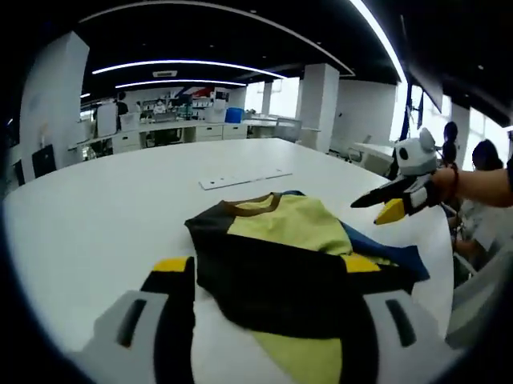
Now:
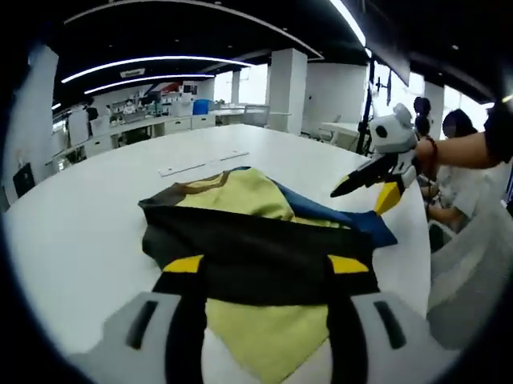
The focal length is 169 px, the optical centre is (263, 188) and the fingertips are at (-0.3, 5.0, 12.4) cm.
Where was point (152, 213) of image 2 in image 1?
[205, 238]
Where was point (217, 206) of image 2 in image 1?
[275, 237]
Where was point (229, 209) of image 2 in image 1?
[294, 243]
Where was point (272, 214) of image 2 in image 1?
[335, 250]
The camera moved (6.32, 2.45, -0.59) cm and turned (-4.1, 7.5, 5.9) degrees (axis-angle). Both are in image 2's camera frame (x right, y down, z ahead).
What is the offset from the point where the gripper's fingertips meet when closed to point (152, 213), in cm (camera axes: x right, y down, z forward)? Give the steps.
Same point in image 1: (205, 238)
Lens distortion: too large to triangulate
Estimated depth ~ 20.7 cm
Right of the camera ~ -16.2 cm
Down from the camera ~ 3.6 cm
Offset = (right, down, depth) - fingertips = (-16.2, 3.6, 20.7) - (-0.3, 5.0, 12.4) = (-15.9, -1.4, 8.3) cm
Between the fingers? no
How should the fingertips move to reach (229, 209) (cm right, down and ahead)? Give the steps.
Same point in image 1: (294, 243)
Lens distortion: small
With the camera's turn undone = (294, 243) rotated by (4.1, -7.5, -5.9) degrees = (276, 227)
Disparity in x = 276 - 229 = 47 px
Pixels from centre = 276 - 263 = 13 px
Depth = (focal length * move right - pixels from centre * move ahead) / disparity = (169 * 6.32 - 13 * (-0.59)) / 47 = (1068.08 - (-7.67)) / 47 = 1075.75 / 47 = 22.9 cm
Right of the camera = (x - centre x) * depth / focal length = (229 - 263) * 22.9 / 169 = -4.6 cm
Down from the camera = (y - centre y) * depth / focal length = (209 - 188) * 22.9 / 169 = 2.8 cm
Offset = (right, down, depth) - fingertips = (-4.6, 2.8, 22.9) - (-0.3, 5.0, 12.4) = (-4.3, -2.2, 10.5) cm
Between the fingers? no
